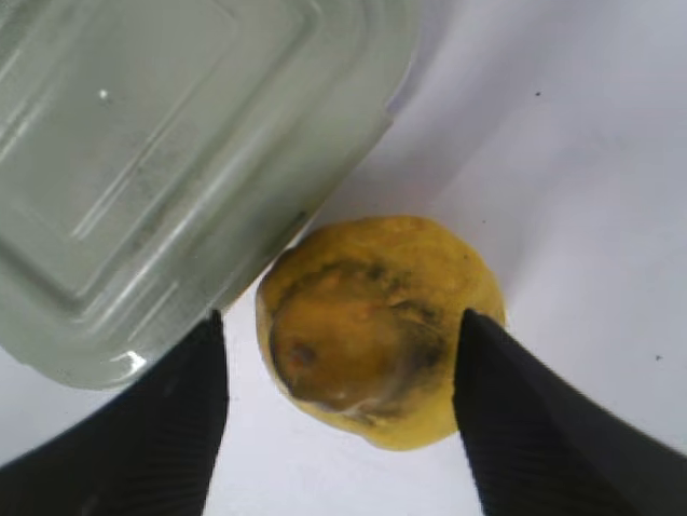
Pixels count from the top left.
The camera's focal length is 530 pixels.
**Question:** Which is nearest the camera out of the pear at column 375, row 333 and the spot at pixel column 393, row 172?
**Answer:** The pear at column 375, row 333

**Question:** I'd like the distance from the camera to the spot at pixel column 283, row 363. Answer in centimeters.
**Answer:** 11.9 centimeters

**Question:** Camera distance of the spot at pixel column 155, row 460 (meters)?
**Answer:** 0.075 meters

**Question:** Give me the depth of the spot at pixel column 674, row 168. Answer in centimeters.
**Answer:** 17.5 centimeters

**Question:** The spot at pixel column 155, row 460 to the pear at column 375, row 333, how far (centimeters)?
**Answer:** 5.9 centimeters

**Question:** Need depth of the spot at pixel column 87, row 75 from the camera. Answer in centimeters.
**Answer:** 13.3 centimeters

